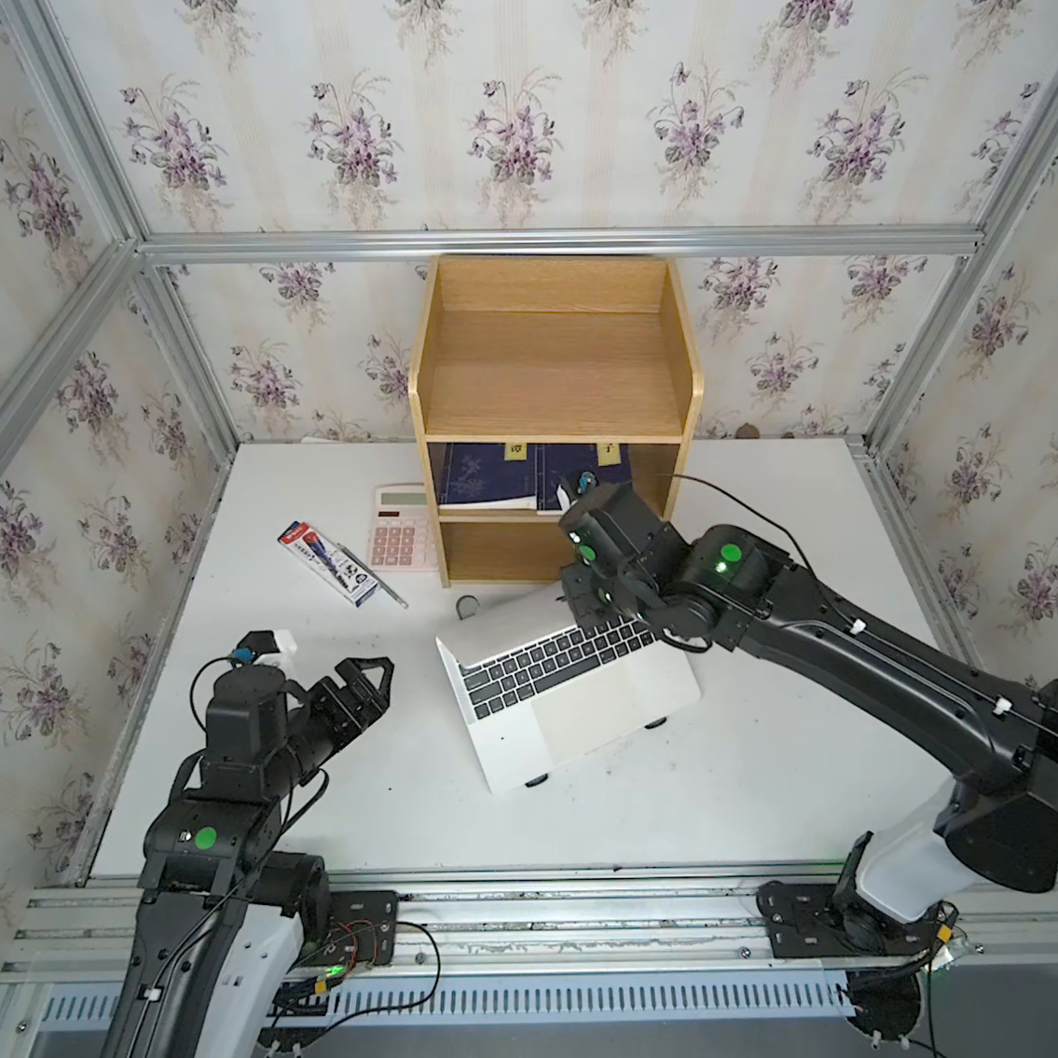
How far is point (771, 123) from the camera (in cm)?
88.2
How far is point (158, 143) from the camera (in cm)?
87.4
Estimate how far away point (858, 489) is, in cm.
118.6
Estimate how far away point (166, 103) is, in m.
0.84
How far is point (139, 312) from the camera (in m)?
1.00
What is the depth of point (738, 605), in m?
0.48
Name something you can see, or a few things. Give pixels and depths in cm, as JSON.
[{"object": "pink calculator", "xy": [402, 539], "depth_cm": 106.7}, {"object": "aluminium frame profile", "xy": [137, 251], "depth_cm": 94.1}]
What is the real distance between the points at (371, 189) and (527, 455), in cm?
42.4
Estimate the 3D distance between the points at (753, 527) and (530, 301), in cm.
51.2
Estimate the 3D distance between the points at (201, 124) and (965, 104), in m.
0.97
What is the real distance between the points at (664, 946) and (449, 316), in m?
0.81
